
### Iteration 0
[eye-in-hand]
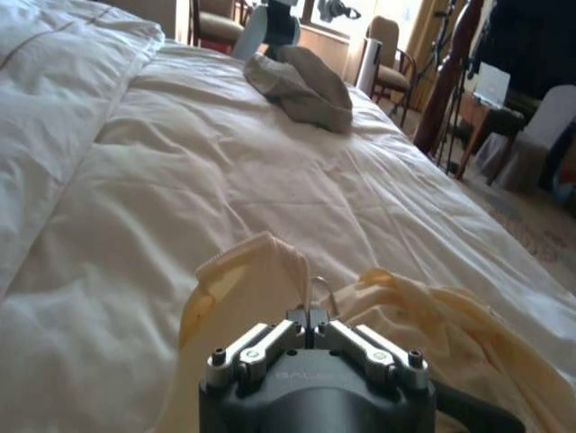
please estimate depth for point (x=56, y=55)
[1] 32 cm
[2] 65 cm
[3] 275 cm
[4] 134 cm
2


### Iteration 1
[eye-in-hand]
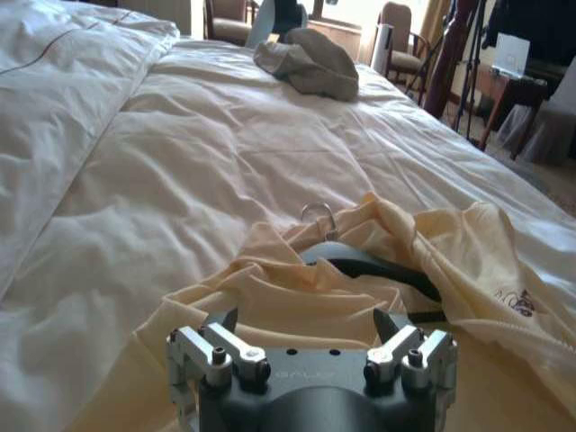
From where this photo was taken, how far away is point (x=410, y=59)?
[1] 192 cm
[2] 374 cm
2

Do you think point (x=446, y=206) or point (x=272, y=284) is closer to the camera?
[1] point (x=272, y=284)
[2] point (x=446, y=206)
1

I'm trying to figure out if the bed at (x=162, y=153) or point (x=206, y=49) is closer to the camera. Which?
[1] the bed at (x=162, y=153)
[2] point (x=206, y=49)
1


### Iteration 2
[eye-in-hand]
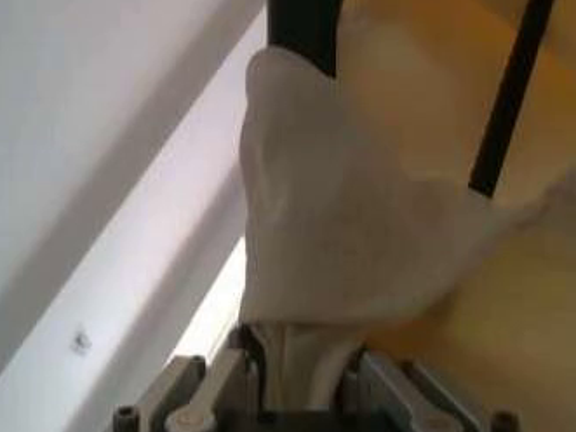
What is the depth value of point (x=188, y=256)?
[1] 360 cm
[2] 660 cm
1

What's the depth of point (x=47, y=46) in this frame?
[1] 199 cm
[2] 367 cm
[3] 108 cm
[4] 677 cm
1

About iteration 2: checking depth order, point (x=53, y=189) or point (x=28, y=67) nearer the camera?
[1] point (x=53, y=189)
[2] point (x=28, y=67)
2

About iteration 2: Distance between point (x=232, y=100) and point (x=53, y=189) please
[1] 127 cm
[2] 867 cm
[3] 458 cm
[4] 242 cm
1

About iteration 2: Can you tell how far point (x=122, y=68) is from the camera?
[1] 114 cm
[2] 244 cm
2

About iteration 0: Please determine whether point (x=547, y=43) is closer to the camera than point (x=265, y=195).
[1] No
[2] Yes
1

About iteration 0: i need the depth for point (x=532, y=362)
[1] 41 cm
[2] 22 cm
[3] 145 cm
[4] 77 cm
1

